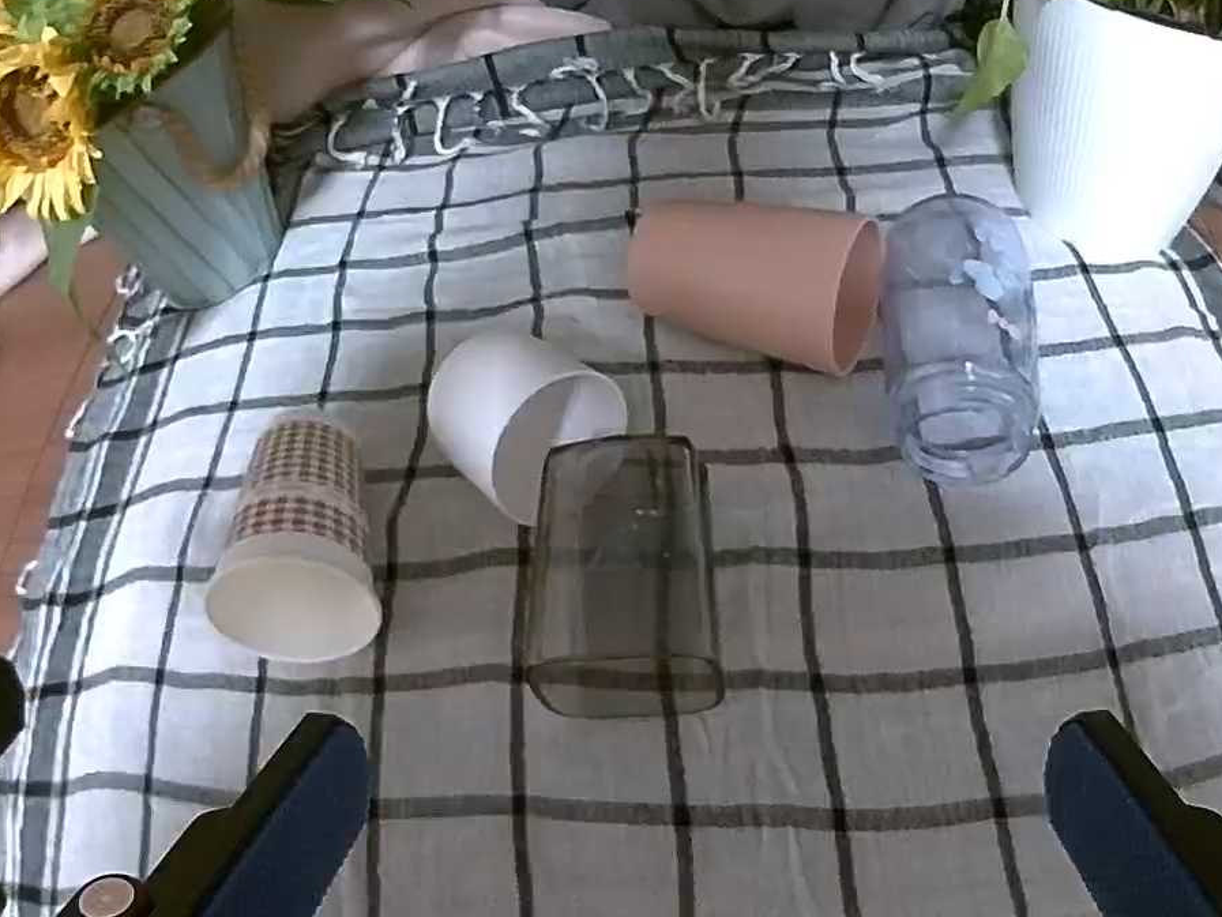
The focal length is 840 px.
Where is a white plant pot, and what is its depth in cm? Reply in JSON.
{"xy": [1124, 131], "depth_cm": 34.9}
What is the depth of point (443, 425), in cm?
33.6
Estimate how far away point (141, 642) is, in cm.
33.5
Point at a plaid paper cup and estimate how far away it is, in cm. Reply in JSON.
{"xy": [296, 542], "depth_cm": 28.7}
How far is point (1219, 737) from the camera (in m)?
0.275
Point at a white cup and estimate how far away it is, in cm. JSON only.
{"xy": [521, 410], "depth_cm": 30.7}
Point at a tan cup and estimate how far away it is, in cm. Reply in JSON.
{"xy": [756, 281], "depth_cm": 35.3}
